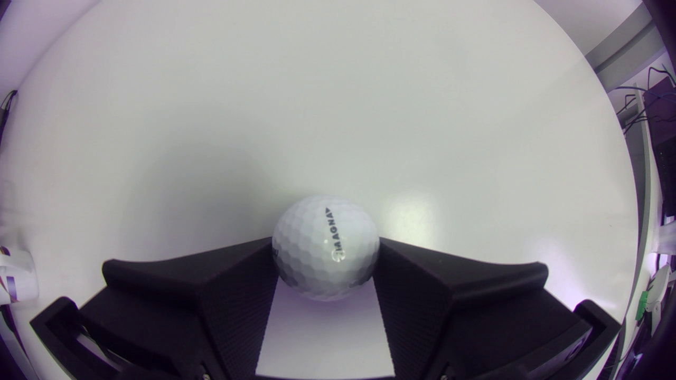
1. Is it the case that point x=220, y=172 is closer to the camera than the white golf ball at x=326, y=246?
No
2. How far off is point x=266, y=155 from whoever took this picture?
Around 12.6 centimetres
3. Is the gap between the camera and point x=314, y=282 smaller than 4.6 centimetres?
No
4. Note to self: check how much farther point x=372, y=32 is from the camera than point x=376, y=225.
Around 2.4 centimetres
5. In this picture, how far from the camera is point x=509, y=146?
Around 12.8 centimetres
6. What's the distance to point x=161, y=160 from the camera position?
Around 12.5 centimetres
